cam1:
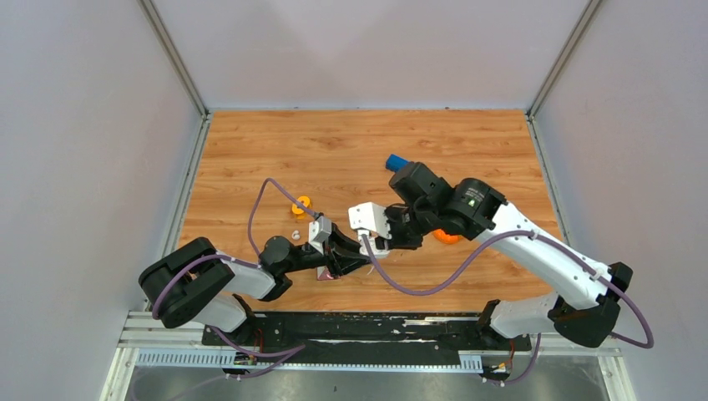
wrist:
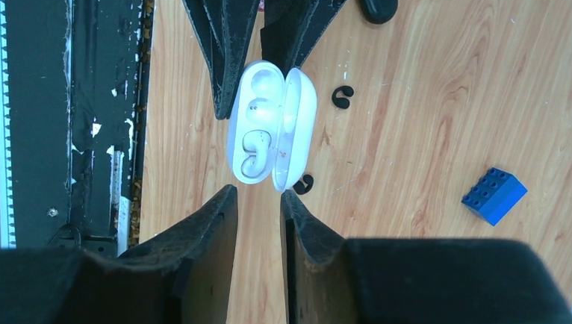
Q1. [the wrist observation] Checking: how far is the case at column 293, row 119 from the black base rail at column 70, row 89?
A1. 26.8 cm

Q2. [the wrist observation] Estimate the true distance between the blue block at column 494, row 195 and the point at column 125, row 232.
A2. 46.2 cm

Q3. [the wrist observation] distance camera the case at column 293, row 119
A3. 15.8 cm

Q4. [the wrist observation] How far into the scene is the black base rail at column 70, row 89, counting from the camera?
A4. 30.5 cm

